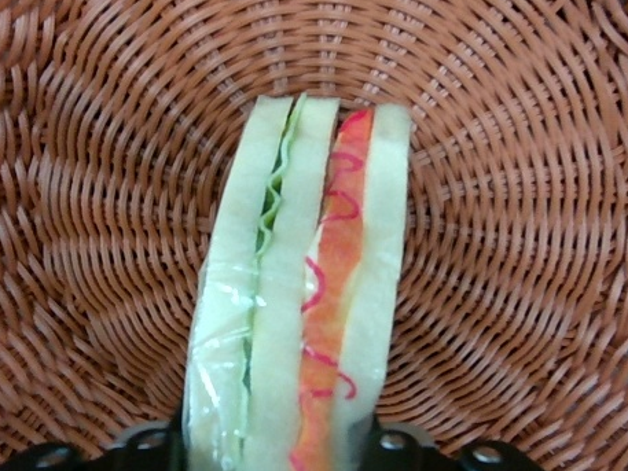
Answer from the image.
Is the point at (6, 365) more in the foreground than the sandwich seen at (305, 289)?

no

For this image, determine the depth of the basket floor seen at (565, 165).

The depth is 18.2 cm.

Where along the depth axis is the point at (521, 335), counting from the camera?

Close to 20.0 cm.

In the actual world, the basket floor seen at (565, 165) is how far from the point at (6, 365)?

Roughly 21.1 cm in a straight line.

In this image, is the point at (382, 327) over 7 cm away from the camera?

yes

